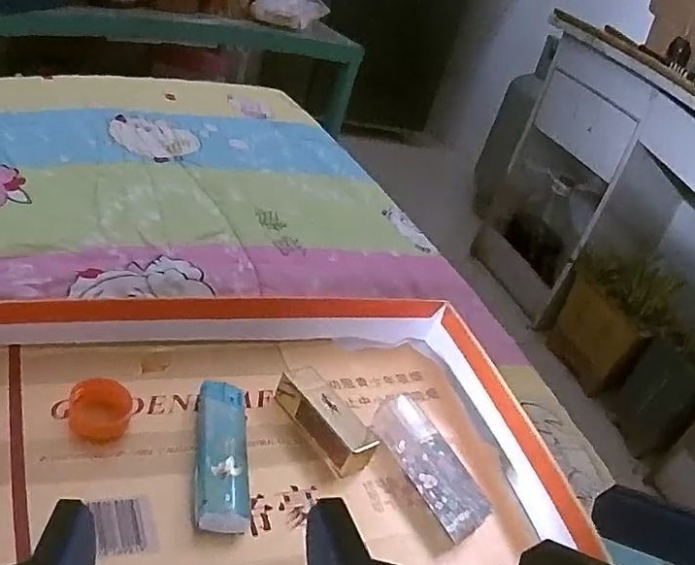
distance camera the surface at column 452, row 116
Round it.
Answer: Roughly 242cm.
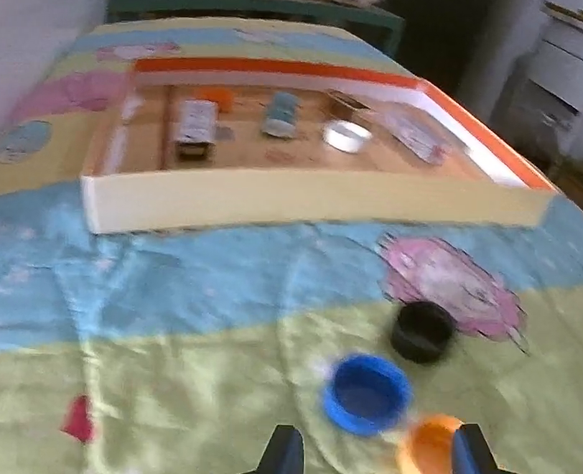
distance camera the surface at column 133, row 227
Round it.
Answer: Roughly 22cm.
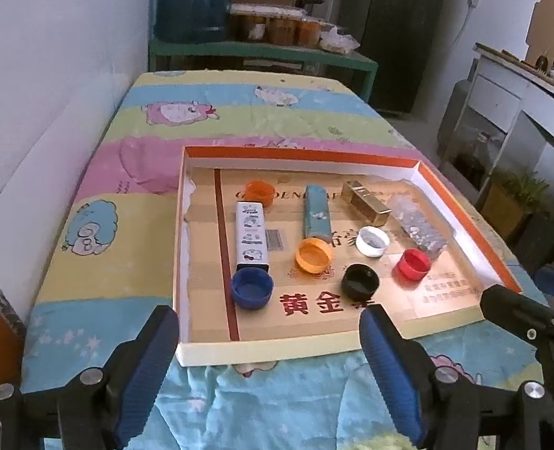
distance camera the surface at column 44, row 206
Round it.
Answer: Roughly 24cm.
